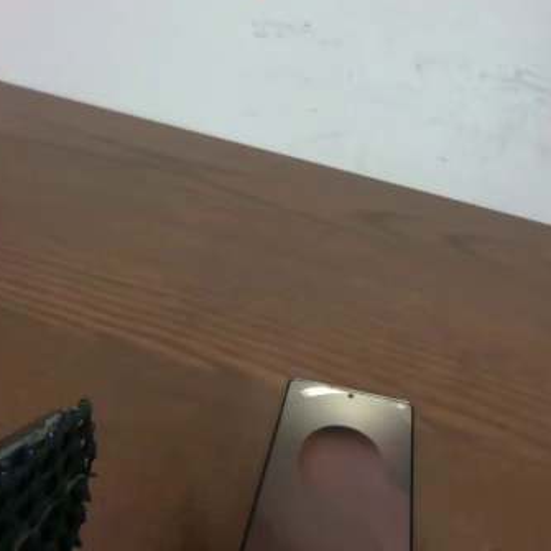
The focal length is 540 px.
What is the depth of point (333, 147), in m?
0.605
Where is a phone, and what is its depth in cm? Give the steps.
Pixel: (334, 494)
Opposite edges: (265, 464), (411, 466)
Span in pixels = sqrt((411 - 265)^2 + (466 - 464)^2) = 146 px
True span ≈ 7.9 cm
Depth = focal length * true span / span in pixels = 540 * 7.9 / 146 = 29.2 cm
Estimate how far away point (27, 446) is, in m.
0.080
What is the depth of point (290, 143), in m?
0.609
